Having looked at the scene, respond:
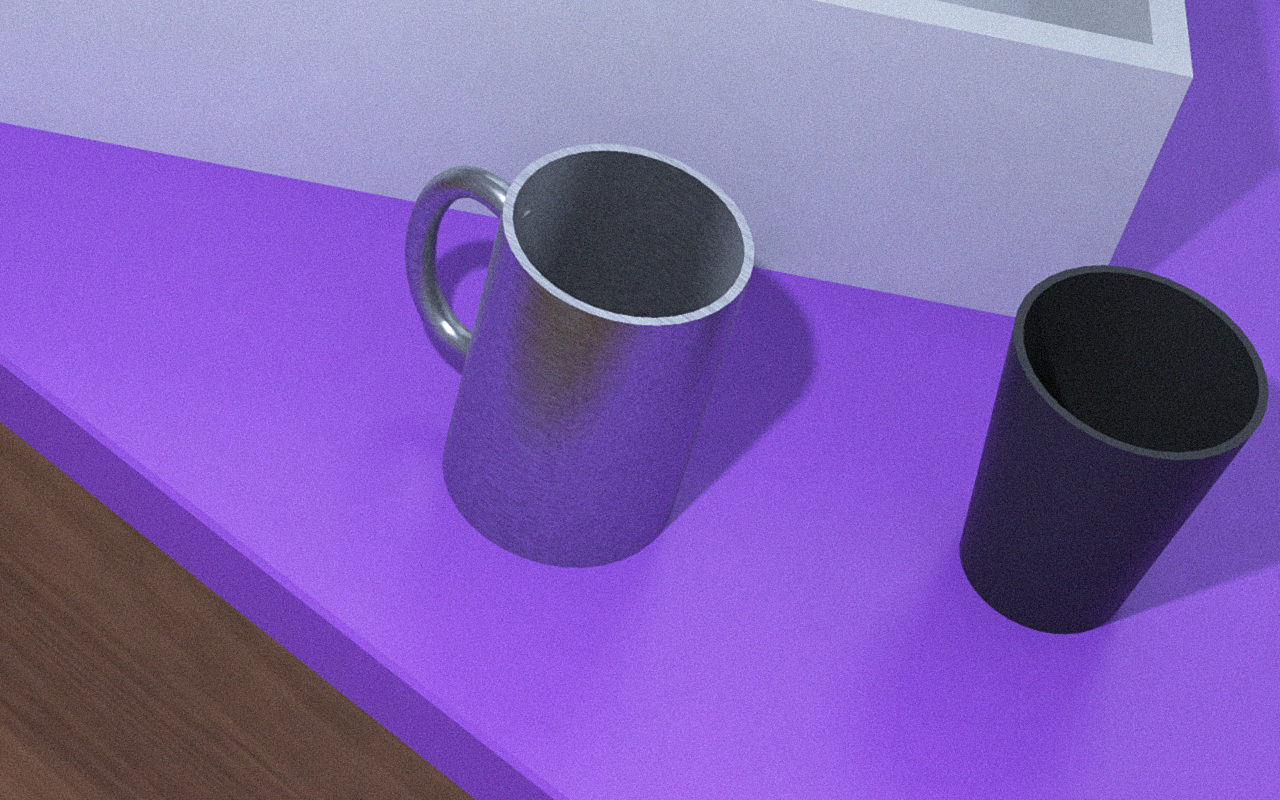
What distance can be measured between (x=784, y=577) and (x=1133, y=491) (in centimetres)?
12.1

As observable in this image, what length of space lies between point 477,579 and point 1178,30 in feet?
0.978

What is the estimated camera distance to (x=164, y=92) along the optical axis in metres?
1.010

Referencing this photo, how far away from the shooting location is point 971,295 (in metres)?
1.058

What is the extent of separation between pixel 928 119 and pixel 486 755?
0.267 meters

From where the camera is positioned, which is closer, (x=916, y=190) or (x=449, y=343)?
(x=449, y=343)

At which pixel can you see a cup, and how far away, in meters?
(1080, 485), 0.905 meters

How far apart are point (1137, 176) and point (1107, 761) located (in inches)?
8.09

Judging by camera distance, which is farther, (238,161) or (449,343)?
(238,161)

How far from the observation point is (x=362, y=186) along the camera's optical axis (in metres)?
1.036

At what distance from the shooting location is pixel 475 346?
0.914m

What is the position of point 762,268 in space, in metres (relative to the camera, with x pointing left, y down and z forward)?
(-0.043, -0.046, 1.054)

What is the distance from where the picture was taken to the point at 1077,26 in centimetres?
109.9

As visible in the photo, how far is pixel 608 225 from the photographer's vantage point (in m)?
0.935

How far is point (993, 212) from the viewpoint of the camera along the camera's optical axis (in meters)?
1.029

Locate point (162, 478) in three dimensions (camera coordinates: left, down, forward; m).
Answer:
(0.148, 0.024, 0.932)

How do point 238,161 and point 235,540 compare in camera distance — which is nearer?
point 235,540

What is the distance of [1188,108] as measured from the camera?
116.7cm
